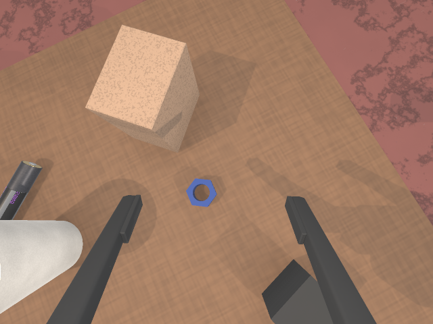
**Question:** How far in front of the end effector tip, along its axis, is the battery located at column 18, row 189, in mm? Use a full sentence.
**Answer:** The gripper's remaining advance to be level with the battery located at column 18, row 189 is 76 millimeters.

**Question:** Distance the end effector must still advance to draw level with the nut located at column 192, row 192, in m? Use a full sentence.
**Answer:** The approach-axis offset between the TCP and the nut located at column 192, row 192 is 0.070 meters.

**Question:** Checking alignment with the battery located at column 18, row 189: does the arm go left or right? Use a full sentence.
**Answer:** To reach the battery located at column 18, row 189, the hand has to go left.

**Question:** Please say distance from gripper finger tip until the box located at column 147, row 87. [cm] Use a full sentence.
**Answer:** The separation between the fingertips and the box located at column 147, row 87 measures 9.2 centimeters.

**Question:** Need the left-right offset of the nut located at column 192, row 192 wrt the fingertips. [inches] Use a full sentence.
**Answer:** Taken left-right from the claw, the nut located at column 192, row 192 is located 0.8 inches left.

